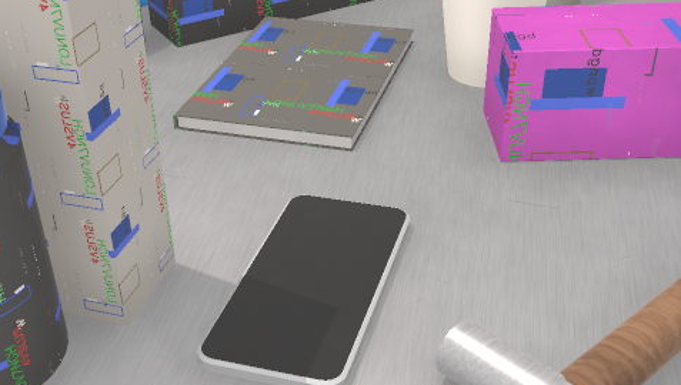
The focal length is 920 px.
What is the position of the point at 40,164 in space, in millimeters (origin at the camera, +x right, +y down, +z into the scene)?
(-131, -12, 398)

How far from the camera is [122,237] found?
418 mm

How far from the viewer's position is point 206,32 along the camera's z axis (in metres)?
0.730

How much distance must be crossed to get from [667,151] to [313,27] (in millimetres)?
291

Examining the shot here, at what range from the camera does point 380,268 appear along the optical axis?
1.509 ft

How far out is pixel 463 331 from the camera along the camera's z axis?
391 millimetres

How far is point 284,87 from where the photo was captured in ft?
2.081

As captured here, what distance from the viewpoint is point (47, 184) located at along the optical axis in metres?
0.403

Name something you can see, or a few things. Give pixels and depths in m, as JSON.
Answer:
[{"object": "phone", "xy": [307, 295], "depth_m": 0.442}, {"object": "box", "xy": [601, 81], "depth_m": 0.538}, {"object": "book", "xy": [299, 83], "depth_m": 0.640}]

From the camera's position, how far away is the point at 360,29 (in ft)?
2.365

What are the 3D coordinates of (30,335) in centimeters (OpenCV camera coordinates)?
(-13.1, 6.1, 37.9)

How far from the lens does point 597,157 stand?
56.5cm
